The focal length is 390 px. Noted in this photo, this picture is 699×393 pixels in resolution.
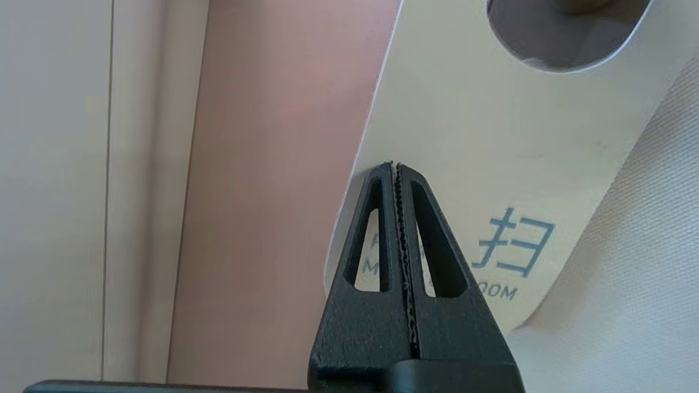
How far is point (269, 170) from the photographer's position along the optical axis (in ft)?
1.253

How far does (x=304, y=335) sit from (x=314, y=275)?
64mm

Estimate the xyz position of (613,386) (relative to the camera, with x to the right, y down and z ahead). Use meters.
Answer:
(0.109, 0.078, 0.155)

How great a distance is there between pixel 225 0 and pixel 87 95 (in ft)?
0.545

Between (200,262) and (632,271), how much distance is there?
1.532ft

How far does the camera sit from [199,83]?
0.456 meters

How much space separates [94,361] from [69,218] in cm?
20.4

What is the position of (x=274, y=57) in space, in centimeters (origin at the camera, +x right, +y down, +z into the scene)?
(-6.9, -12.8, 35.8)

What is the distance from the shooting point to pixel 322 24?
12.24 inches

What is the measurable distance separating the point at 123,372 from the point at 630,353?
588 mm

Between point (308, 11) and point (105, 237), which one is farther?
point (105, 237)

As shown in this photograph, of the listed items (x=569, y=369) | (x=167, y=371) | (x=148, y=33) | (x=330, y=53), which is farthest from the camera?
(x=167, y=371)

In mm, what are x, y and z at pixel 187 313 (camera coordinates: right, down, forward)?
(-224, 162, 537)

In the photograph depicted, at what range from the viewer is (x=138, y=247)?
47.5cm

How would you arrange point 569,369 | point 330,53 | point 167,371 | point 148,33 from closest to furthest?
1. point 569,369
2. point 330,53
3. point 148,33
4. point 167,371

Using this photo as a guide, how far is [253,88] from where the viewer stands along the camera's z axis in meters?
0.387

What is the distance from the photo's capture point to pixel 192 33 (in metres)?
0.428

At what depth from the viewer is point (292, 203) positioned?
36.2 cm

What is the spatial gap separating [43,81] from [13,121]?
44 mm

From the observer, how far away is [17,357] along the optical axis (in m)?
0.420

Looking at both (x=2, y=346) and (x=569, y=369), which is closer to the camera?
(x=569, y=369)

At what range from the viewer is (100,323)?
0.473 metres

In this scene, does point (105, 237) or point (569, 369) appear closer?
point (569, 369)
